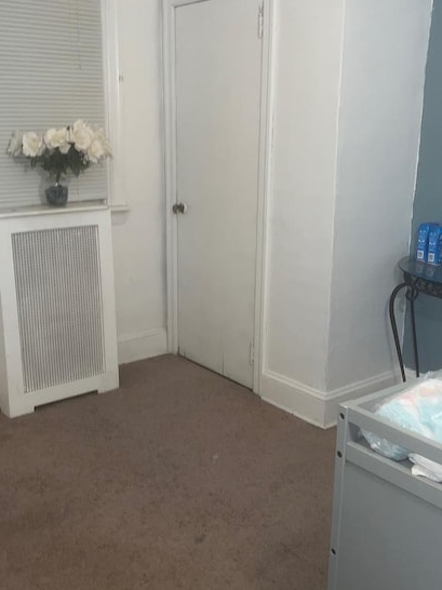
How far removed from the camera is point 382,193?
3.31 m

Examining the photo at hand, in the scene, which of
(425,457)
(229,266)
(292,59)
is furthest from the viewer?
(229,266)

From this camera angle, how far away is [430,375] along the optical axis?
5.40ft

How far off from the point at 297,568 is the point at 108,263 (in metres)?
1.89

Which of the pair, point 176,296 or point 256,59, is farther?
point 176,296

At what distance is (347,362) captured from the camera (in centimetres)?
339

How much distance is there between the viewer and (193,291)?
404cm

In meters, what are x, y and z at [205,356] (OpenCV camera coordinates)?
(-0.09, 0.36, 4.04)

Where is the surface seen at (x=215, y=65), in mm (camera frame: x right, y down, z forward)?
(-29, -1189, 3586)

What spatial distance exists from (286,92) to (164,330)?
1.71 m

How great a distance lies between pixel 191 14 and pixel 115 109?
2.12 ft

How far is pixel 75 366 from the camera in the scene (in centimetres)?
357

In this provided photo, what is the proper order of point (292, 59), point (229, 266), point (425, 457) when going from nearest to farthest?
1. point (425, 457)
2. point (292, 59)
3. point (229, 266)

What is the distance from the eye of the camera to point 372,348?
3.51m

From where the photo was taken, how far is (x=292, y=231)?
333 cm

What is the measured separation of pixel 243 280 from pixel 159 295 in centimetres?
76

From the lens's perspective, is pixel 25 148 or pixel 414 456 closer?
pixel 414 456

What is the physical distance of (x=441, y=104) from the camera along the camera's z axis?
10.8ft

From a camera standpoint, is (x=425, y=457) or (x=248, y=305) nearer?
(x=425, y=457)

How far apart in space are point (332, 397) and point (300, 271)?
627mm

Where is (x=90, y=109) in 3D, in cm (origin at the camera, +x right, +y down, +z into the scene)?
(-71, -100, 371)

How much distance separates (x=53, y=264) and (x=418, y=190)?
1.85m

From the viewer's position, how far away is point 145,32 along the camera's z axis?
3.85 m
